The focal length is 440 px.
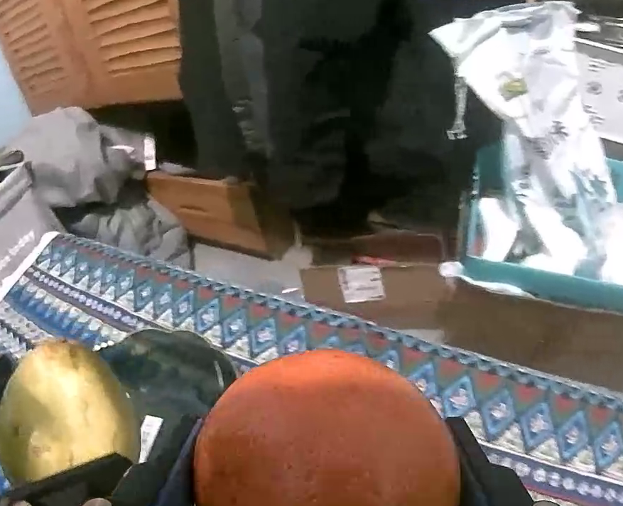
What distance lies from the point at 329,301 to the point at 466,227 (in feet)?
1.052

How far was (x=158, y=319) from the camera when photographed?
47.7 centimetres

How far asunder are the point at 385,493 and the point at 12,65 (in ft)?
4.489

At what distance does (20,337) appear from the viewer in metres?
0.499

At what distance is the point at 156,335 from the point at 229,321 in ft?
0.256

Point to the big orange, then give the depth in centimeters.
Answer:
(329, 481), 6.9 centimeters

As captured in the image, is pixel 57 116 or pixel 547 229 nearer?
pixel 547 229

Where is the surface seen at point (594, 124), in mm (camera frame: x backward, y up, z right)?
(-583, 226, 452)

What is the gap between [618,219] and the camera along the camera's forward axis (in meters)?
0.448

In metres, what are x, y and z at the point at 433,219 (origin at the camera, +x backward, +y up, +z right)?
(-0.851, 0.071, 0.242)

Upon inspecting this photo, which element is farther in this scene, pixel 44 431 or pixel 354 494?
pixel 44 431

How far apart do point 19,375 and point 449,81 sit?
0.546m

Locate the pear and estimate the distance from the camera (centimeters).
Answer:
(62, 410), 13.3 centimeters

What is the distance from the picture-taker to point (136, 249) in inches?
37.77

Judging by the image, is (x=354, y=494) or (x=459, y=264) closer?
(x=354, y=494)

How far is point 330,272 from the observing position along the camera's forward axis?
78.4 centimetres

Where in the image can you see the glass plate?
(180, 371)

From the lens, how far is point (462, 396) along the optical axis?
0.337 meters

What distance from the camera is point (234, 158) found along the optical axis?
0.712 metres

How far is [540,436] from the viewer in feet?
0.986
